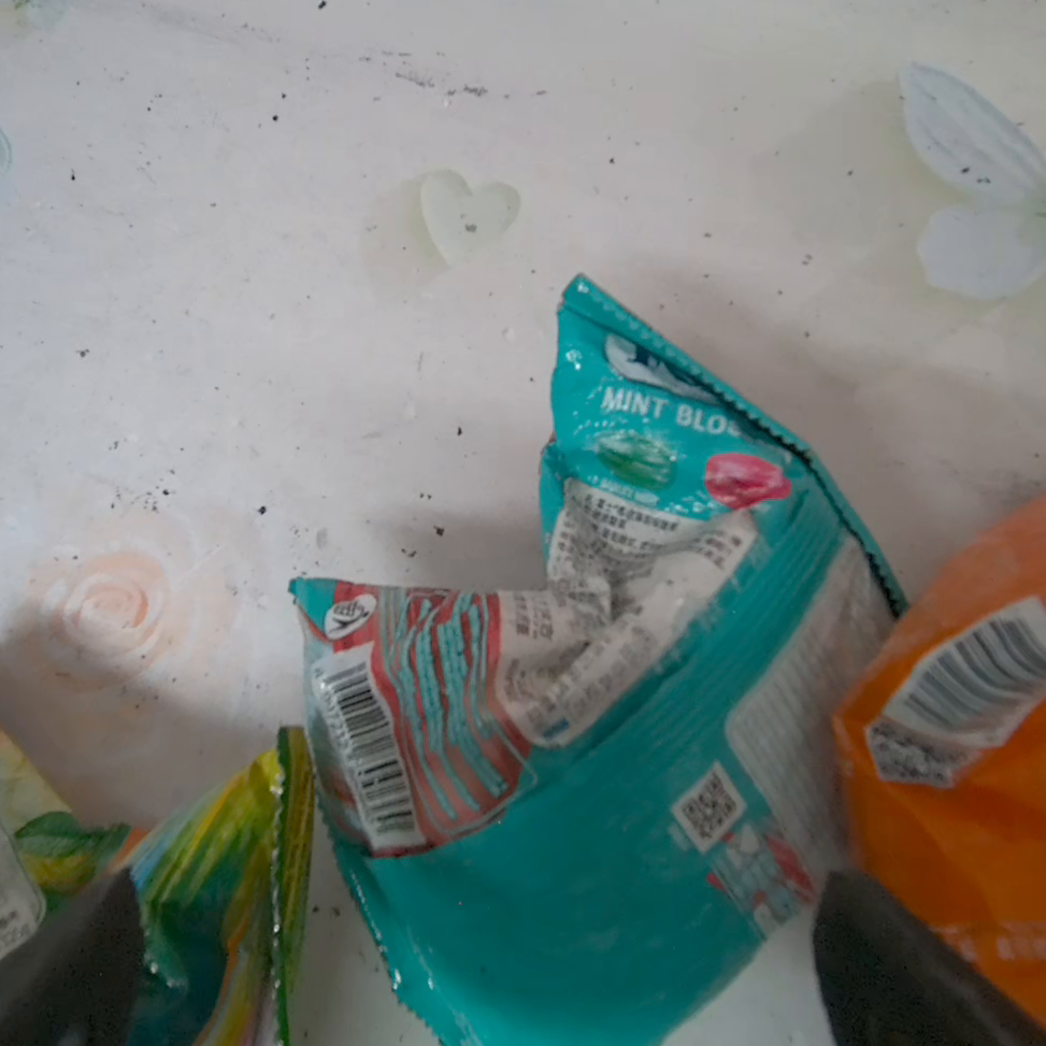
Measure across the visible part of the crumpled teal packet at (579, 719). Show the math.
Real span ≈ 9.4 cm
Endpoints: (439, 589), (793, 919)
Span in pixels = sqrt((793 - 439)^2 + (919 - 589)^2) = 484 px
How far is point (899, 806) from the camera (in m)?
0.123
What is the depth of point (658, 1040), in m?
0.144
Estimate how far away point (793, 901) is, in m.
0.145
